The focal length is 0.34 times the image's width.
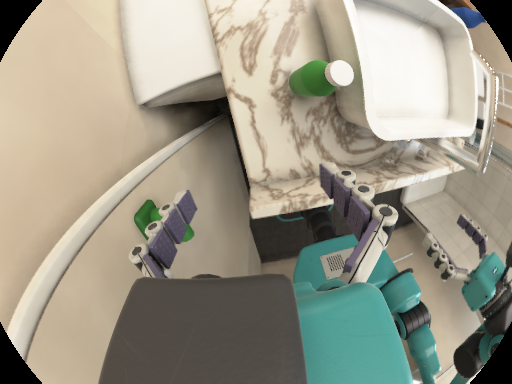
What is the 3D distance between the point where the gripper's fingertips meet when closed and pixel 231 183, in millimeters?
775

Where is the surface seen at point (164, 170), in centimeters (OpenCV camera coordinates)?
(-19.0, -4.5, 32.3)

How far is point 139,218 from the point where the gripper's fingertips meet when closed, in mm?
194

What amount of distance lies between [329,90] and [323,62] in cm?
4.3

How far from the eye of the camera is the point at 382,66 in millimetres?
248

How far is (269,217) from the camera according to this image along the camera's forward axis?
5.237 feet

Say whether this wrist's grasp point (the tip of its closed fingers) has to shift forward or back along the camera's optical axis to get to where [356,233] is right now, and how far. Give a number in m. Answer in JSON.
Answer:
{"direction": "back", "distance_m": 0.061}

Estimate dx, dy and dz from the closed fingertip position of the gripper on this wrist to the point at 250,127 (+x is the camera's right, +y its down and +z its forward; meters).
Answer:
(-0.010, -0.133, 0.202)

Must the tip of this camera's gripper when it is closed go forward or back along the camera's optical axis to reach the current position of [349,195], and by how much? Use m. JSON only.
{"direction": "back", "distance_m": 0.051}

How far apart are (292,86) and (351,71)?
0.510 feet

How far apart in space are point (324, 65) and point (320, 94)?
0.049m

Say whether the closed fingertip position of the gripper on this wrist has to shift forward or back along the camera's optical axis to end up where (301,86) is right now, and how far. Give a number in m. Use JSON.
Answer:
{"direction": "forward", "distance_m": 0.080}

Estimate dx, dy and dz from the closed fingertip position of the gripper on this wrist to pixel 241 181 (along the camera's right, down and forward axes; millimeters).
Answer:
(-102, -71, 1081)

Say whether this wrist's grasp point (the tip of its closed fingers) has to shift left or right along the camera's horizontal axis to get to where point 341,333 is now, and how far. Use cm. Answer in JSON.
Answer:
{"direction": "right", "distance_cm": 2.0}

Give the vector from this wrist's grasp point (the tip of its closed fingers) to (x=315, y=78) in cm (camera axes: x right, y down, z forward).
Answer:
(8.1, -14.7, 3.7)

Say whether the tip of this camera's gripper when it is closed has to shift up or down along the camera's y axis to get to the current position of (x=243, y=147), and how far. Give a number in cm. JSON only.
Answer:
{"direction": "up", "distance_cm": 9.5}

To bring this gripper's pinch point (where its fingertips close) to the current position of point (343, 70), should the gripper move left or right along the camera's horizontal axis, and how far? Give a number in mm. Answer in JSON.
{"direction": "right", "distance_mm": 100}

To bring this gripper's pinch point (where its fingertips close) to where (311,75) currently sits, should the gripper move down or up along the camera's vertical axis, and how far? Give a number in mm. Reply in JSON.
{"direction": "up", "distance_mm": 155}

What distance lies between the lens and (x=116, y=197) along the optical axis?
18.8cm

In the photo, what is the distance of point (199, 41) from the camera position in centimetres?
26.1
